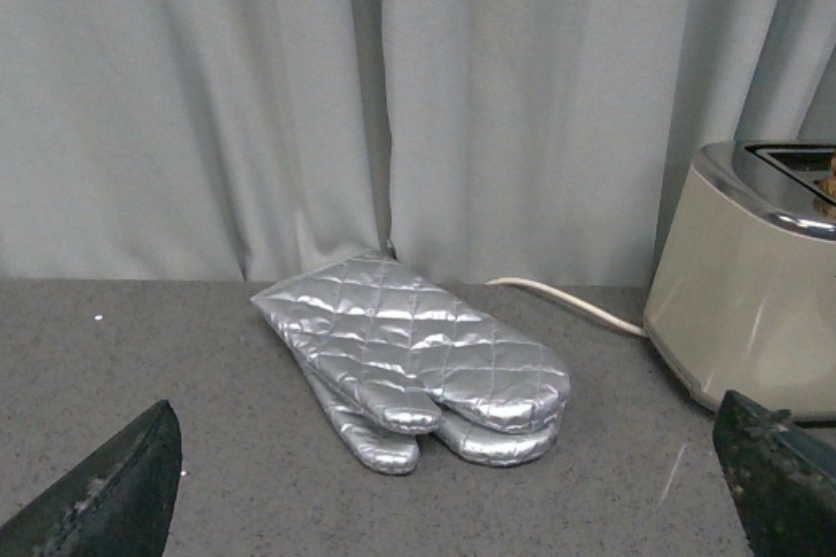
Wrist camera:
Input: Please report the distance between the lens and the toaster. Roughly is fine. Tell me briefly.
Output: The toaster lies at roughly 440 mm from the camera.
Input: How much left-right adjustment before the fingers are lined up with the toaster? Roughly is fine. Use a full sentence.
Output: The lateral move that lines the hand up with the toaster is 261 mm to the right.
